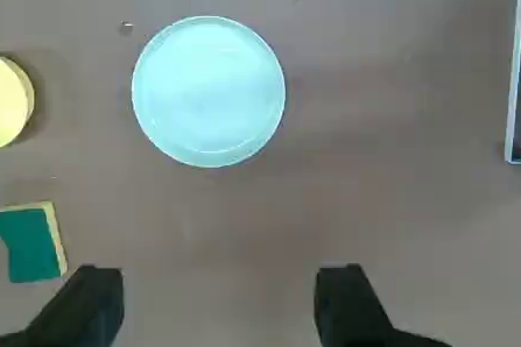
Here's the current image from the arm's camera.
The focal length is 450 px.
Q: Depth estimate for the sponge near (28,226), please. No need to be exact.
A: In camera coordinates, the sponge near (28,226) has a depth of 58 cm.
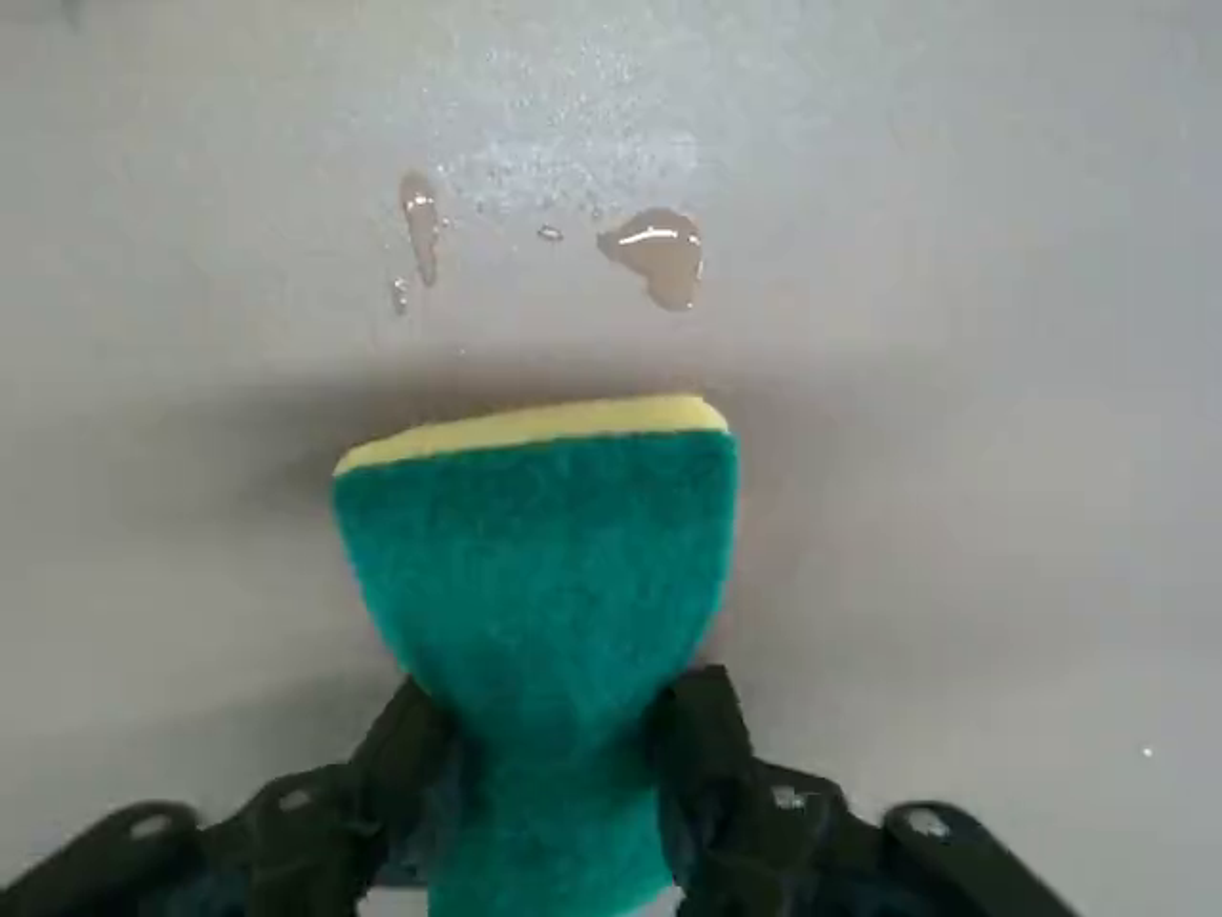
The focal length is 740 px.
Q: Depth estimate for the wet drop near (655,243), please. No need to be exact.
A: In camera coordinates, the wet drop near (655,243) has a depth of 14 cm.
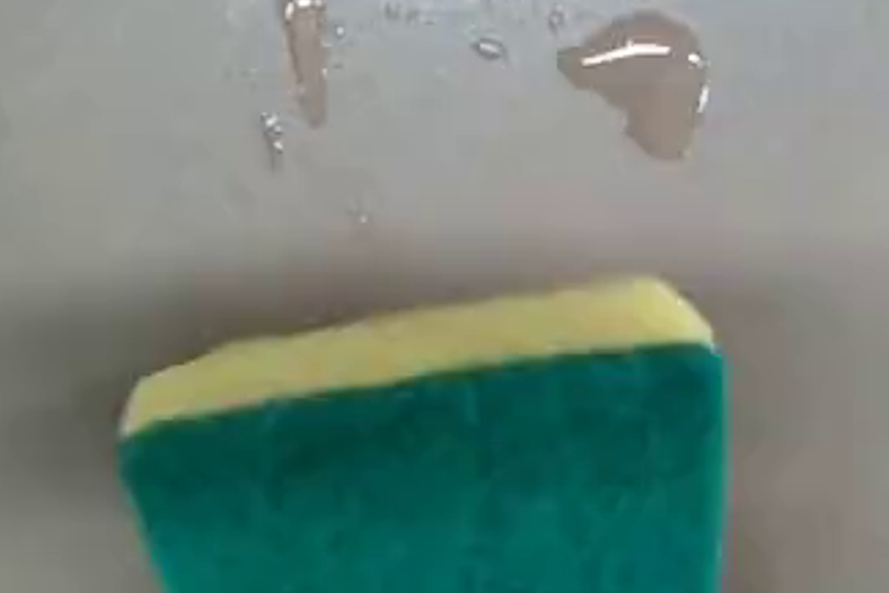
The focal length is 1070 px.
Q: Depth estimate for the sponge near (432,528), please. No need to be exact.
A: In camera coordinates, the sponge near (432,528) has a depth of 12 cm.
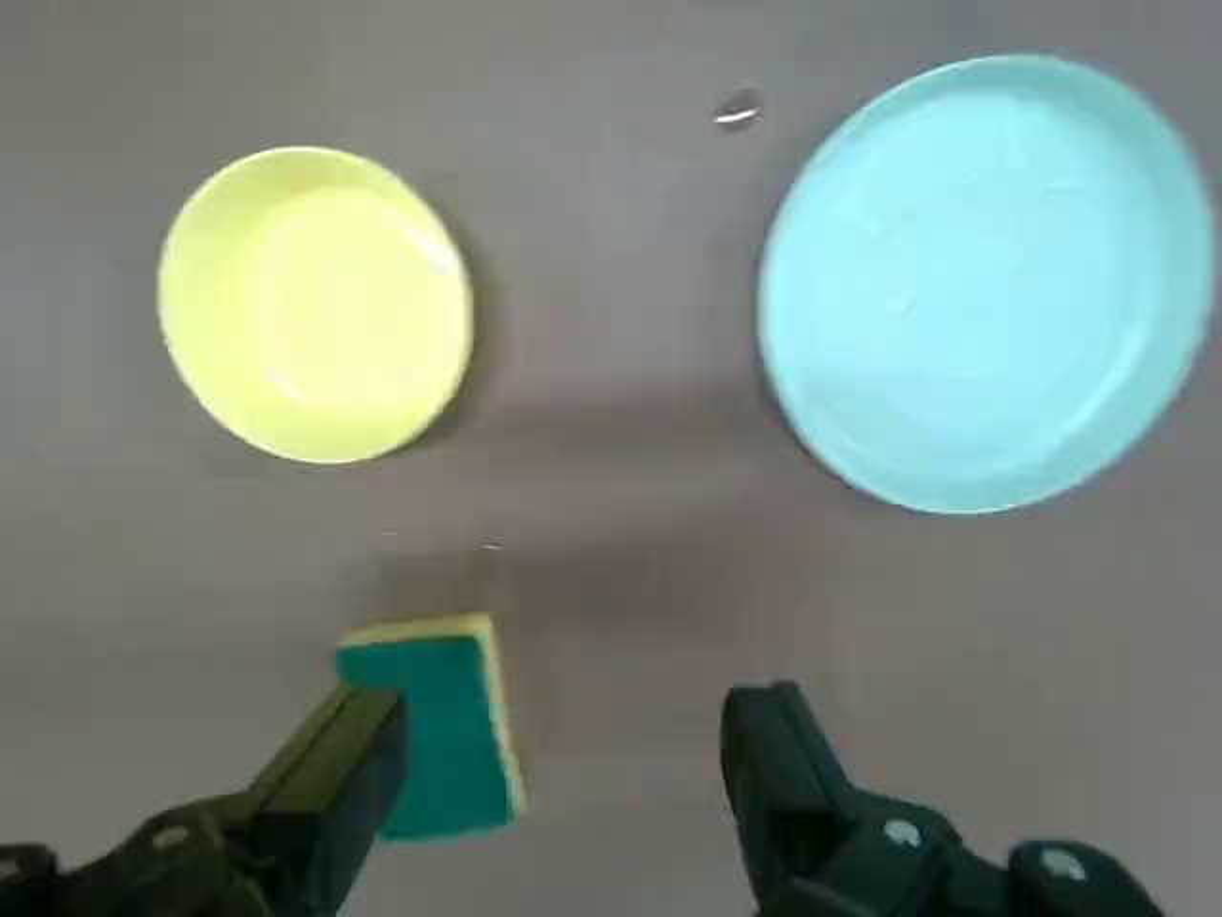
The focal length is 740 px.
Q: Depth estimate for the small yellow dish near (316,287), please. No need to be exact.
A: In camera coordinates, the small yellow dish near (316,287) has a depth of 32 cm.
